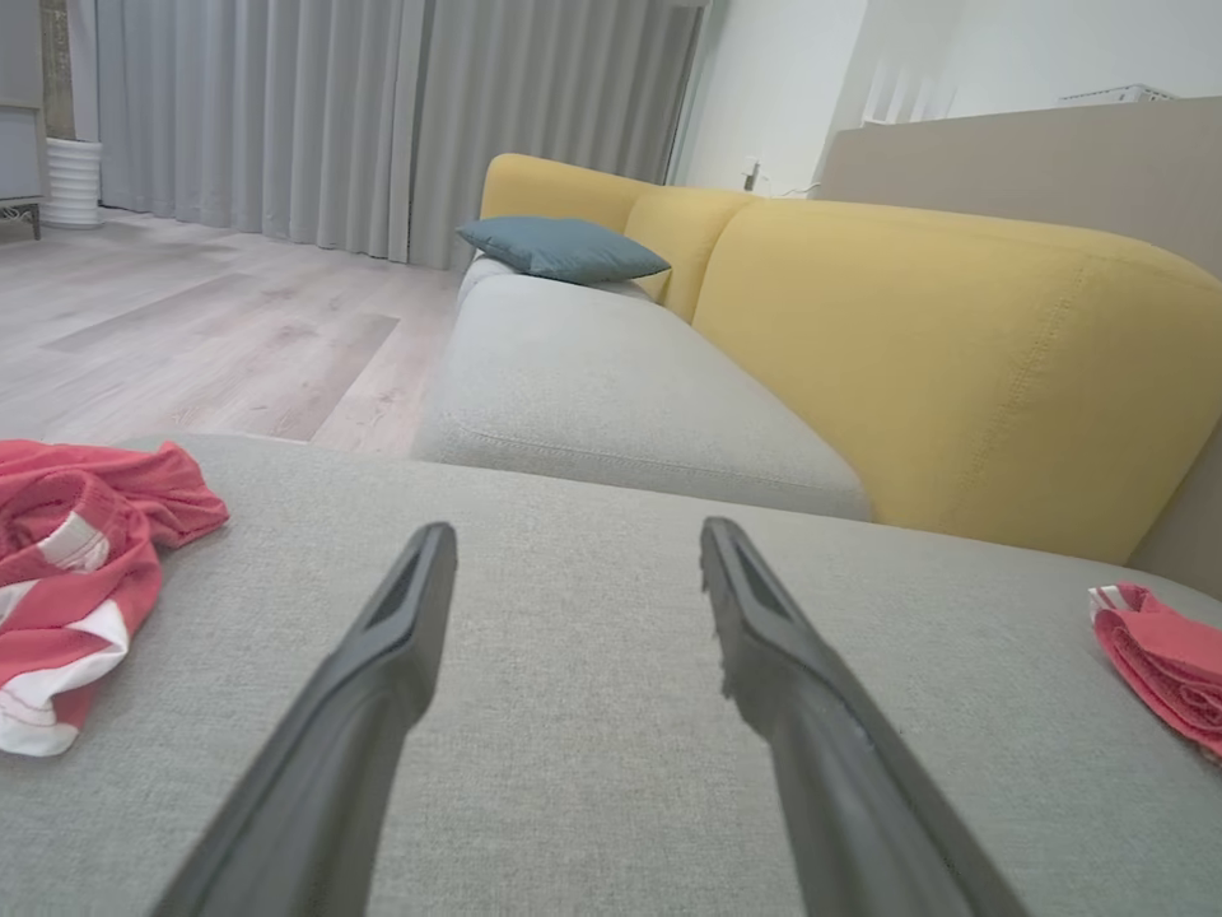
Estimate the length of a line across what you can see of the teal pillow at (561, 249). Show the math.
Physical size ~ 55.2 cm
Endpoints: (473, 244), (658, 256)
Size in pixels = sqrt((658 - 473)**2 + (256 - 244)**2) = 185 px
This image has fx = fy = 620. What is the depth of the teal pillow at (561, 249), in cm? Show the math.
Depth = focal length * physical size / size in pixels = 620 * 55.2 / 185 = 185.0 cm
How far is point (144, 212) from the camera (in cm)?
339.2
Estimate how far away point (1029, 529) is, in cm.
72.0
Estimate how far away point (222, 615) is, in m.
0.295
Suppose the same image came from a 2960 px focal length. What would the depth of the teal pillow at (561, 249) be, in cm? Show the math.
Depth = focal length * physical size / size in pixels = 2960 * 55.2 / 185 = 883.2 cm
